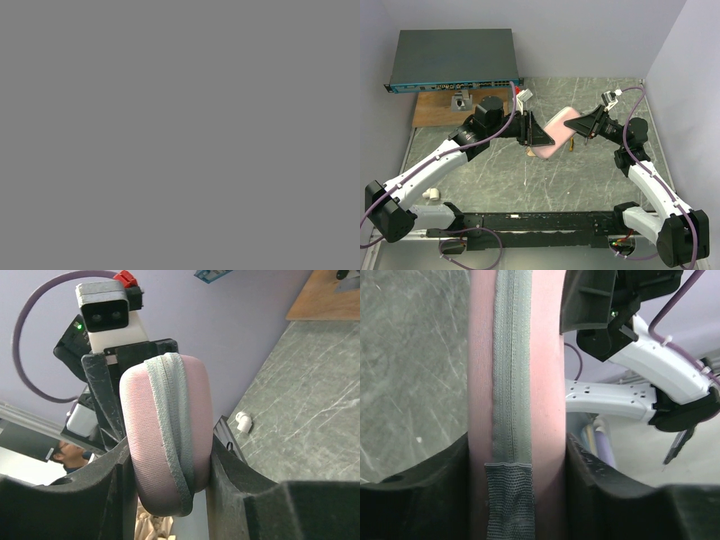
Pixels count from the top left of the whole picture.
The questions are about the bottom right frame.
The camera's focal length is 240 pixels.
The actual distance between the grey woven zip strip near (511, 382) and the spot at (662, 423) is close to 42.6 cm.
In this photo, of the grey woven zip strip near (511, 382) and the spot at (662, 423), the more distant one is the spot at (662, 423).
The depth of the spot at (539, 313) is 10.7 cm.
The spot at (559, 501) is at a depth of 10.7 cm.
